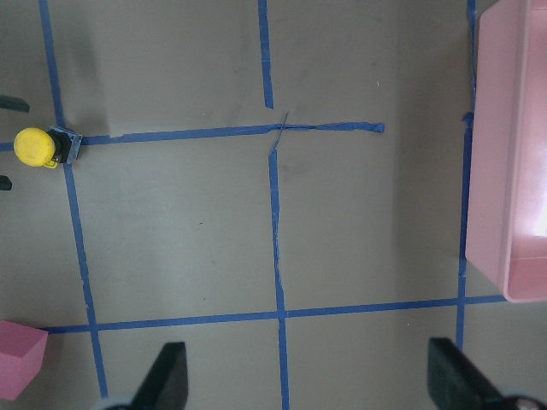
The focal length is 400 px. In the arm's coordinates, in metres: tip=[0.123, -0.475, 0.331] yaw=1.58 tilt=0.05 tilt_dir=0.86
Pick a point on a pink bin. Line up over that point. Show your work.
Pink bin: pixel (508, 196)
Where the gripper would land: (277, 217)
Offset right in the image ≈ 0.227 m
Offset up in the image ≈ 0.032 m
Image right, in the arm's axes = (cos(yaw), sin(yaw)) = (cos(1.58), sin(1.58)) = (-0.009, 1.000)
Image up, in the arm's axes = (-sin(yaw), cos(yaw)) = (-1.000, -0.009)
Move = offset right × image right + offset up × image up = 0.227 × (-0.009, 1.000) + 0.032 × (-1.000, -0.009) = (-0.034, 0.227) m
New position = tip + move = (0.123, -0.475) + (-0.034, 0.227) = (0.089, -0.248) m
Distance to move = √((-0.034)² + 0.227²) = 0.230 m
Lined up already (within 0.02 m)? 0.230 ≥ 0.02, so no
